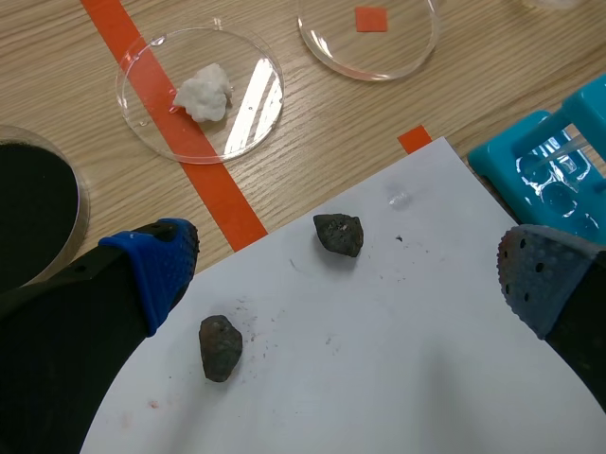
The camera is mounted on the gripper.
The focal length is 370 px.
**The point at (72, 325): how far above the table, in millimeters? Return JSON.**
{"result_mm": 118}

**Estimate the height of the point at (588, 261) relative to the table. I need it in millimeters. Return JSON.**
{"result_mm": 125}

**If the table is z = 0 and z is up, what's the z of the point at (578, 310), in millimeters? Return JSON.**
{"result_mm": 119}

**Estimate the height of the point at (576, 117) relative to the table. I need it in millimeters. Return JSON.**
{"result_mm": 66}

